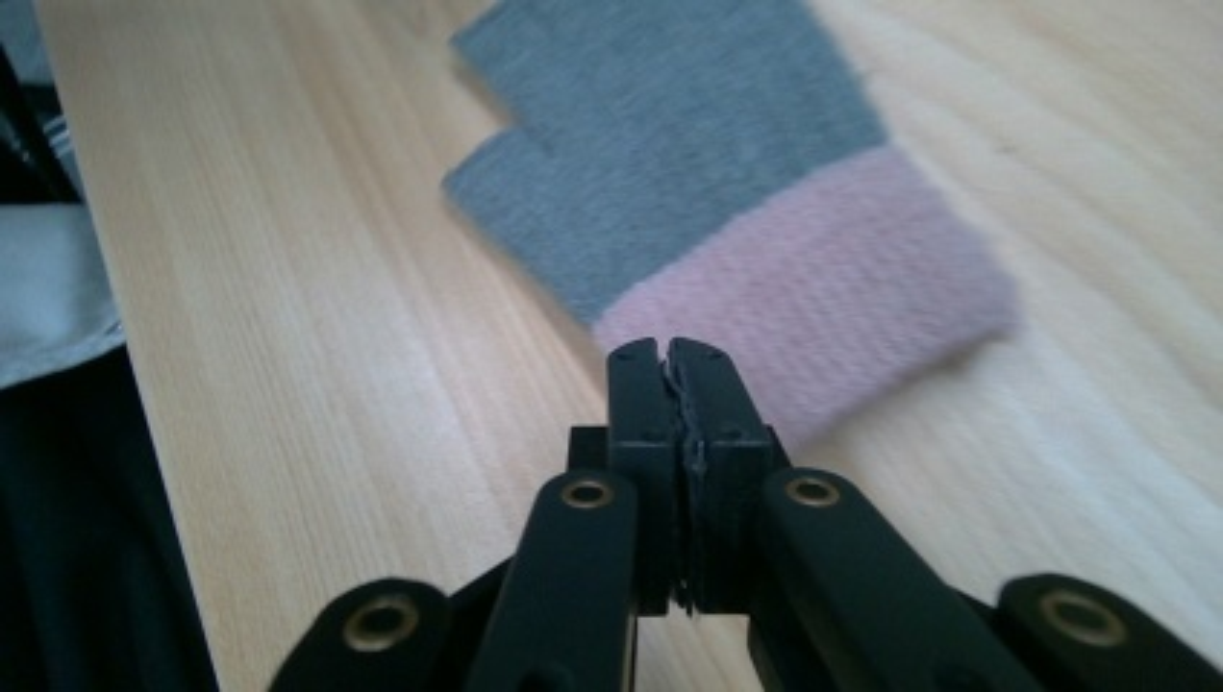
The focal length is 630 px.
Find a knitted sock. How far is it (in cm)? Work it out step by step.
Pixel: (699, 191)
Endpoints: (566, 302), (856, 88)
Size in the image = sqrt((856 - 566)^2 + (302 - 88)^2) = 360 px
True size ≈ 9.0 cm
Distance = focal length * true size / size in the image = 630 * 9.0 / 360 = 15.8 cm
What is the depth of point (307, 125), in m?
0.197
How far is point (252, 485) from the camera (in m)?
0.165
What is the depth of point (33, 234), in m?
0.239
